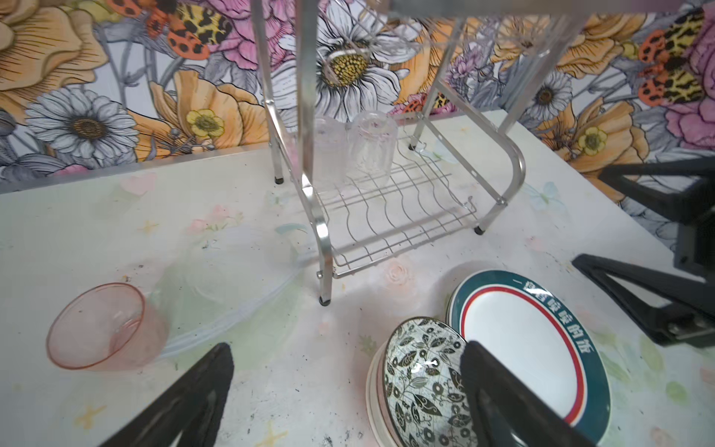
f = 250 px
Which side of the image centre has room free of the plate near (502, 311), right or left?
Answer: left
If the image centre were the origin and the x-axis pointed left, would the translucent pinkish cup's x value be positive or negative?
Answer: positive
